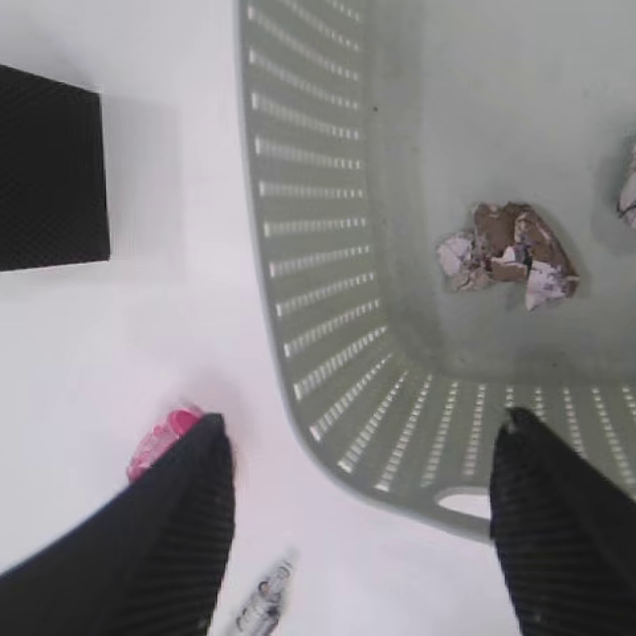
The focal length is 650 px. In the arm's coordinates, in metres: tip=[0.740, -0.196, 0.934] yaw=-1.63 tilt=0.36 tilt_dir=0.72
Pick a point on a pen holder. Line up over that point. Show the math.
Pen holder: at (17, 164)
Going straight down, the gripper lands at: (441, 298)
Error right in the image ≈ -0.148 m
Error up in the image ≈ 0.050 m
Image right, in the arm's axes = (cos(yaw), sin(yaw)) = (cos(-1.63), sin(-1.63)) = (-0.059, -0.998)
Image up, in the arm's axes = (-sin(yaw), cos(yaw)) = (0.998, -0.059)
Move = error right * image right + error up * image up = -0.148 * (-0.059, -0.998) + 0.050 * (0.998, -0.059) = (0.059, 0.145) m
New position = tip + move = (0.740, -0.196) + (0.059, 0.145) = (0.799, -0.051) m
Length of the move = sqrt(0.059^2 + 0.145^2) = 0.157 m
Lined up before moving (within 0.02 m)? 0.157 >= 0.02, so no
